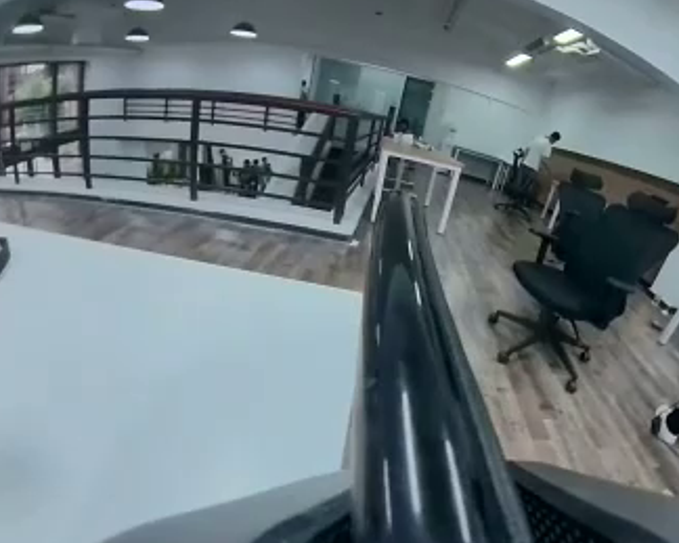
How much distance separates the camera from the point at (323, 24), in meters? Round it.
5.0
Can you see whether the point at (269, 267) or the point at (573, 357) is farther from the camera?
point at (269, 267)
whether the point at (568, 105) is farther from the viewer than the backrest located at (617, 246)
Yes.
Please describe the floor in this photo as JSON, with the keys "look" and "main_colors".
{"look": "wood-like planks", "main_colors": ["brown", "grey"]}
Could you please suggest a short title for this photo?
Upper Floor of an Office
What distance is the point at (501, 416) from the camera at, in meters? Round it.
1.2
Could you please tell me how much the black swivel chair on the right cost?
Sorry, the photo can't show its price.
